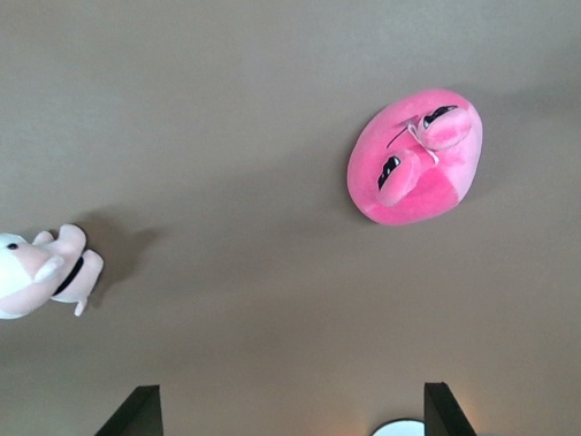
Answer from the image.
is the surface at (556, 64) behind the surface at (520, 408) depth-wise
[a] Yes
[b] No
b
For my depth test, please say which of the surface at (290, 245) and the surface at (428, 129) is the farther object.
[a] the surface at (290, 245)
[b] the surface at (428, 129)
a
Would you say the surface at (199, 293) sits under 1000 mm away from the camera?
[a] No
[b] Yes
b
